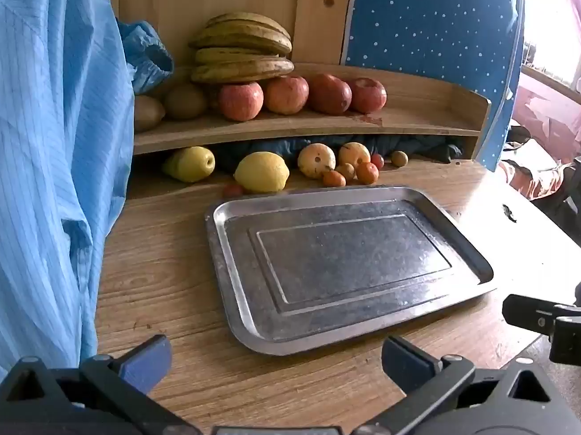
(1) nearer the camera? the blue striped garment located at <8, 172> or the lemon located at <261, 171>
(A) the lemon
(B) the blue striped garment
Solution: (B)
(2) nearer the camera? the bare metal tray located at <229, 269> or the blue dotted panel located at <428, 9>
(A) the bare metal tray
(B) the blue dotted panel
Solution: (A)
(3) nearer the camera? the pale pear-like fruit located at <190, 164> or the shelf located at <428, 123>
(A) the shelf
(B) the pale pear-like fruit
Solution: (B)
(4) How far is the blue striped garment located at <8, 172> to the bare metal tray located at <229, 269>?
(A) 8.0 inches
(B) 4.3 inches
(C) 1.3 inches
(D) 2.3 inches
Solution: (A)
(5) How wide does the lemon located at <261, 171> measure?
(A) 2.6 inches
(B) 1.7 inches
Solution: (A)
